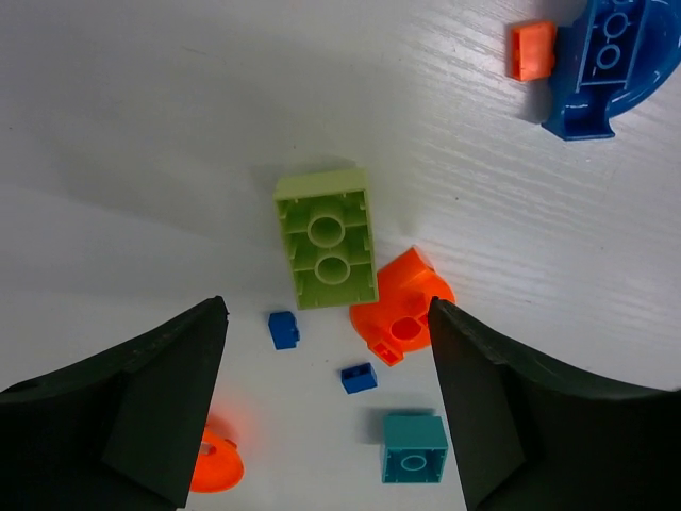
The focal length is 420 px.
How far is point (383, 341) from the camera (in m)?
0.176
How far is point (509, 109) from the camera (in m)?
0.145
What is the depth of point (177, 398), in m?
0.106
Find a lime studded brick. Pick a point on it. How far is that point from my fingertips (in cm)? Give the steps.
Where the fingertips would meet: pixel (325, 307), depth ≈ 14.9 cm
Lime studded brick: pixel (322, 208), depth ≈ 14.3 cm
Forward = object depth - fingertip depth = 14.3 - 14.9 = -0.6 cm
Right of the fingertips ≈ -0.1 cm
Down from the fingertips ≈ -3.5 cm
Straight-line distance = √(forward² + right² + down²) = √((-0.6)² + (-0.1)² + (-3.5)²) = 3.6 cm
